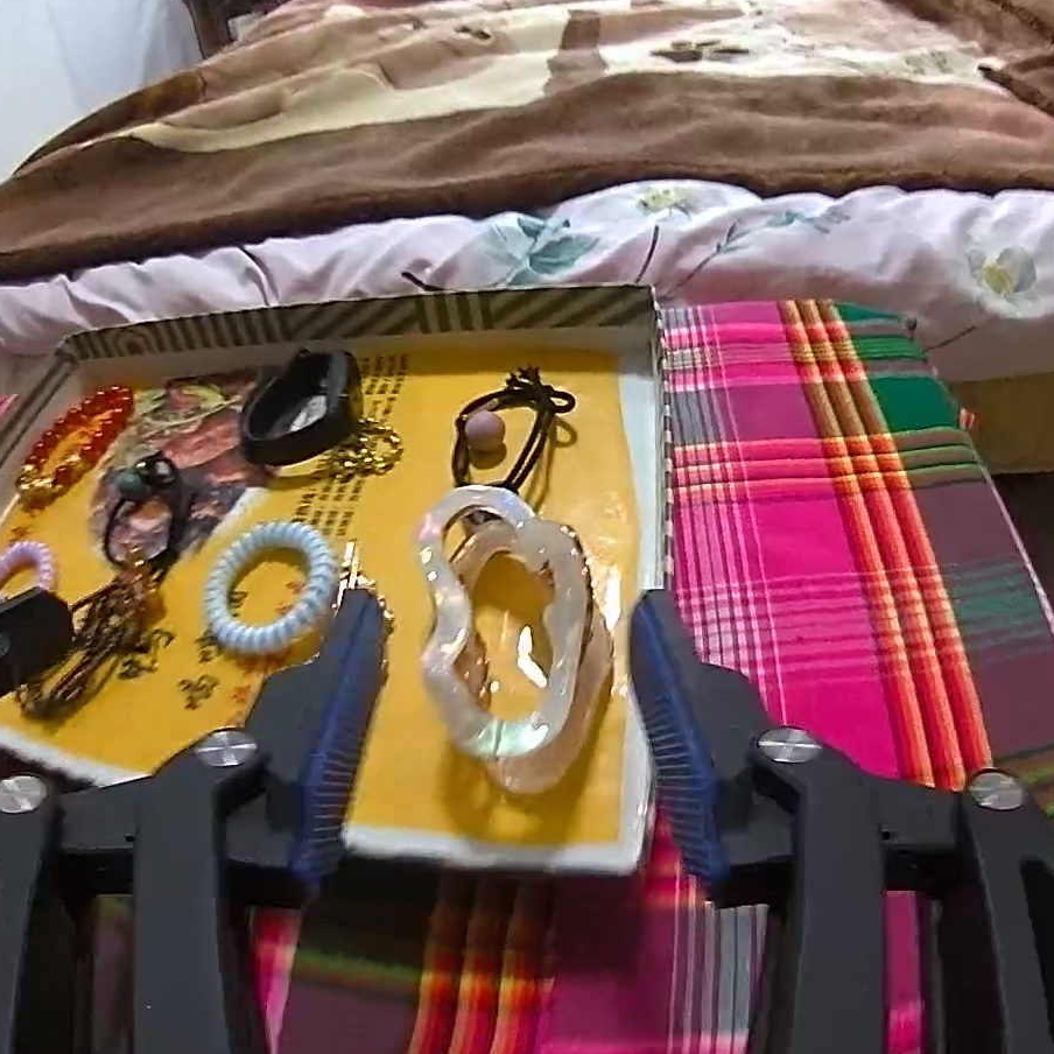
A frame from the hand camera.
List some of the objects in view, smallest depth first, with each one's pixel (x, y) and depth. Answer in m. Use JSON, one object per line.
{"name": "light blue coil bracelet", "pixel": [233, 636], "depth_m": 0.221}
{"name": "gold chain", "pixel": [373, 449], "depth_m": 0.290}
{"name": "black hair tie", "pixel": [524, 388], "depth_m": 0.294}
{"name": "black hair tie", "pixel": [155, 477], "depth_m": 0.295}
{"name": "black smart band", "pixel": [306, 408], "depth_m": 0.320}
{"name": "red bead bracelet", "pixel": [92, 423], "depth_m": 0.347}

